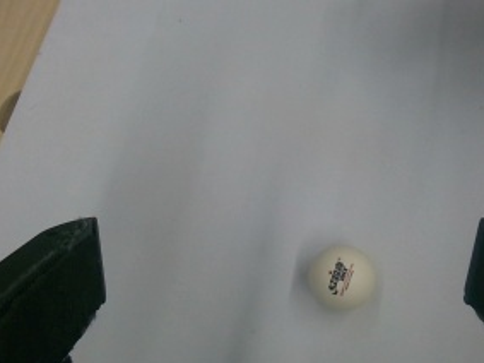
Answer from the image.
**To pick up the white ball at (341, 276), how wide is it across in metres? Digits only.**
0.038

